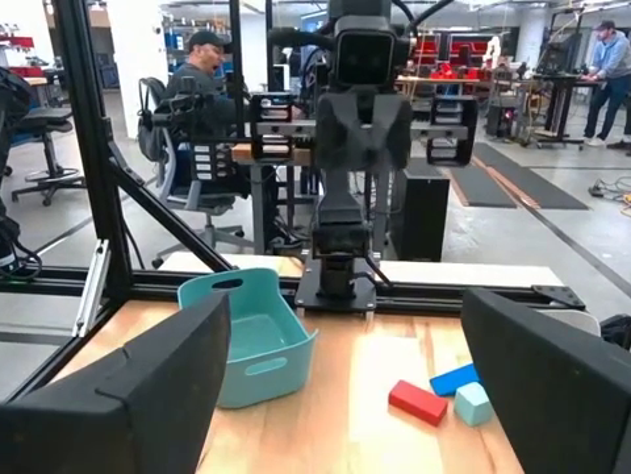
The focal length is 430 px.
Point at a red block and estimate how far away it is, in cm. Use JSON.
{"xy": [410, 396], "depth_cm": 48.5}
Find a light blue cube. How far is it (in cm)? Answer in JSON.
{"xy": [471, 406], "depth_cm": 45.6}
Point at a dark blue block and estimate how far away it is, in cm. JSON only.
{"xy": [444, 383], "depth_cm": 51.5}
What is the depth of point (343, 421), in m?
0.47
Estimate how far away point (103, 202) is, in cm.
64.9
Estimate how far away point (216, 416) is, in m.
0.48
